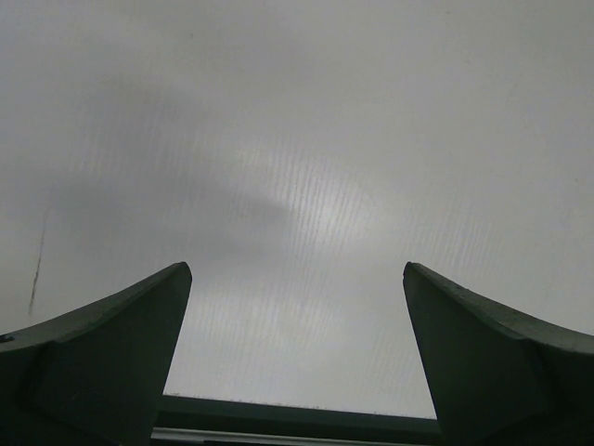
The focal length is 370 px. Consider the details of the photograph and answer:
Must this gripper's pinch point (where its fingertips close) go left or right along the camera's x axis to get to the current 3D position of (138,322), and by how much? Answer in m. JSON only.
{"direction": "left", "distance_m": 0.044}

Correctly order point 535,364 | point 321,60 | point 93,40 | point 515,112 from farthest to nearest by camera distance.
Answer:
point 515,112
point 321,60
point 93,40
point 535,364

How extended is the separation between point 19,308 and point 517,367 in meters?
0.253

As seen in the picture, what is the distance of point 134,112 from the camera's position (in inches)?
8.32

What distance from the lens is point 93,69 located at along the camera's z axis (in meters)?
0.203

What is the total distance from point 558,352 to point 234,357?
0.715 feet

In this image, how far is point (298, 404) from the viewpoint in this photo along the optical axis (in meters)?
0.266

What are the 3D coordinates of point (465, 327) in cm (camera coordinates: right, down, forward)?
(4.4, 2.6, 9.5)

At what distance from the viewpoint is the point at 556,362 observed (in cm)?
6.1

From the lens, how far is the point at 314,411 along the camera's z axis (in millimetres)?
270

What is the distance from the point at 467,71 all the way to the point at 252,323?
0.233 m

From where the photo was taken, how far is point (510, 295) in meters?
0.297

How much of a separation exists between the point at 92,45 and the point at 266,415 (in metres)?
0.262

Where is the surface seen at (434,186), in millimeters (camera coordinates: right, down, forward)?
(99, -31, 265)

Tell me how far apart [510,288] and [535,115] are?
137 millimetres

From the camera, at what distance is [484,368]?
8.5 centimetres

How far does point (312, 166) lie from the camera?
0.241m

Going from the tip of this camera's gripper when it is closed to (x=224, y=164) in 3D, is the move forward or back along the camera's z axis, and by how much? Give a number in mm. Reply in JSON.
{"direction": "forward", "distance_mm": 78}

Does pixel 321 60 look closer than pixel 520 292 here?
Yes

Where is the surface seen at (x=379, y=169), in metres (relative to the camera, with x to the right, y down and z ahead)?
(0.055, -0.041, 0.253)

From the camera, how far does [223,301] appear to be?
24.1 cm

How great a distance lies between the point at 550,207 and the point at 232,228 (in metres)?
0.256

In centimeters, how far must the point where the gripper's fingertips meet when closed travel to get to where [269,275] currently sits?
9.9

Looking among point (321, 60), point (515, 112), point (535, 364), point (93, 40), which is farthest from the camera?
point (515, 112)

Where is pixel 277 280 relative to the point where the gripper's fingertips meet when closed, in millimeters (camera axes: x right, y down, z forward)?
(-14, 18, 98)

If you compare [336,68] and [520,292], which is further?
[520,292]

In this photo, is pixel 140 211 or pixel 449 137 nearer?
pixel 140 211
